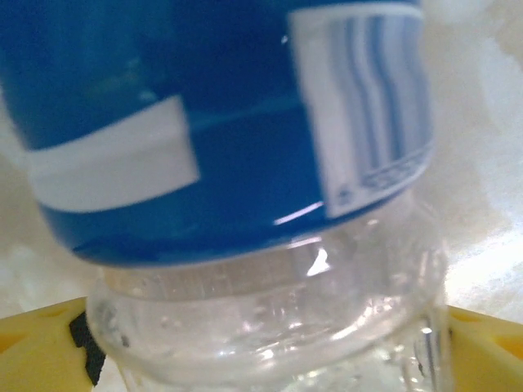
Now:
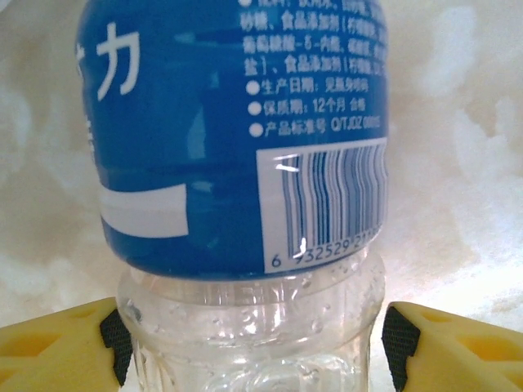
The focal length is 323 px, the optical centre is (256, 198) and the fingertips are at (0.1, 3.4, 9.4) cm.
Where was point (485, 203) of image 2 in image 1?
[518, 157]
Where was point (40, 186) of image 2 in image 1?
out of view
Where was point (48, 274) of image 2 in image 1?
[9, 266]
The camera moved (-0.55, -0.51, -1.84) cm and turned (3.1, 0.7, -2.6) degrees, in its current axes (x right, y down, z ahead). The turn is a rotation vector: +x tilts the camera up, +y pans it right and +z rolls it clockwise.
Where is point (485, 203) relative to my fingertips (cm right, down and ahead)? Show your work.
Same point in image 1: (518, 157)
Lens distortion: small
With the camera's turn undone = (518, 157) rotated by (-3.1, -0.7, 2.6) degrees = (512, 187)
Parallax in x = 512 − 485 = 27 px
Pixels from centre = 512 − 256 = 256 px
Depth = (focal length × move right − pixels from centre × move ahead) / parallax = (323 × (-0.55) − 256 × (-1.84)) / 27 = (-177.65 − (-471.04)) / 27 = 293.39 / 27 = 10.9 cm
Right of the camera = (x − centre x) × depth / focal length = (485 − 256) × 10.9 / 323 = 7.7 cm
Down from the camera = (y − centre y) × depth / focal length = (203 − 198) × 10.9 / 323 = 0.2 cm
From the fingertips = (right, down, depth) − fingertips = (7.7, 0.2, 10.9) − (0.1, 3.4, 9.4) = (7.6, -3.2, 1.5) cm
Between the fingers? no
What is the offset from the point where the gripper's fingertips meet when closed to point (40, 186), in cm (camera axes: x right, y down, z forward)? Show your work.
Same point in image 1: out of view, so can't triangulate
Depth by eye ≈ 11.8 cm
Right of the camera = (x − centre x) × depth / focal length = (40 − 256) × 11.8 / 323 = -7.9 cm
Down from the camera = (y − centre y) × depth / focal length = (186 − 198) × 11.8 / 323 = -0.4 cm
From the fingertips = (right, down, depth) − fingertips = (-7.9, -0.4, 11.8) − (0.1, 3.4, 9.4) = (-8.0, -3.8, 2.4) cm
Between the fingers? no
